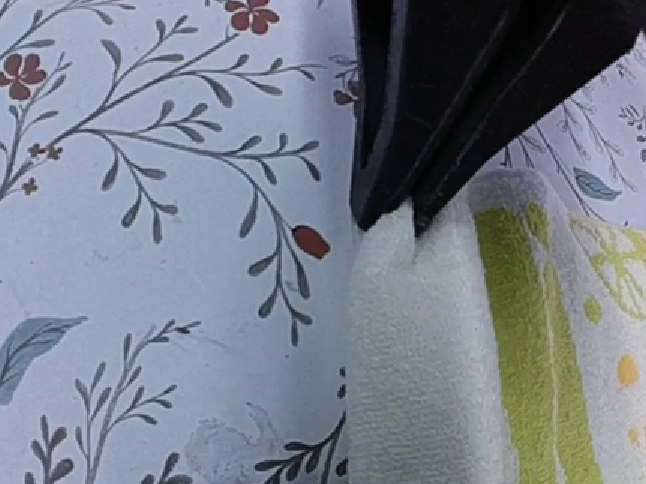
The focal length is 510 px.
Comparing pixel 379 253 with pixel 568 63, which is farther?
pixel 379 253

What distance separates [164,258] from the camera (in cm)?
12.2

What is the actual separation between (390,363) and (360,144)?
0.184 ft

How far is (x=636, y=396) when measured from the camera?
0.149 metres

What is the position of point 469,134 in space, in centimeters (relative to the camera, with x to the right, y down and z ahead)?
(3.1, -2.3, 10.3)

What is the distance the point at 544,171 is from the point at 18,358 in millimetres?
190

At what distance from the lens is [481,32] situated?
0.083m

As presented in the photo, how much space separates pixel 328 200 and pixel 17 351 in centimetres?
9.2

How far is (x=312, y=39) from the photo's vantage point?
0.166 m

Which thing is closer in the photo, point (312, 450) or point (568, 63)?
point (568, 63)

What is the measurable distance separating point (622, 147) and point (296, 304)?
7.69 inches

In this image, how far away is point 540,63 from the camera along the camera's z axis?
0.289ft

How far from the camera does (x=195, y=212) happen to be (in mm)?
130

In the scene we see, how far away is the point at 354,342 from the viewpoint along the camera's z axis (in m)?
0.115

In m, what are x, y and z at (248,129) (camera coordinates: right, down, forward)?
(-0.022, -0.032, 0.144)

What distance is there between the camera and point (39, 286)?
108 mm

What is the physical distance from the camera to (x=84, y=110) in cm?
12.7

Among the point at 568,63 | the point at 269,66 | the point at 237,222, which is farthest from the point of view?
the point at 269,66

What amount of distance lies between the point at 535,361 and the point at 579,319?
3.1 cm

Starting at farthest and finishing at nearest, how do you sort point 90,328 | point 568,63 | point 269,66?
point 269,66 → point 90,328 → point 568,63

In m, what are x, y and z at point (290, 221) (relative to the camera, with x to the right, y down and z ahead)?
(-0.009, -0.006, 0.139)

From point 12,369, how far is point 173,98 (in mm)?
84

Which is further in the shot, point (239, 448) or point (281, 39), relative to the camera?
point (281, 39)
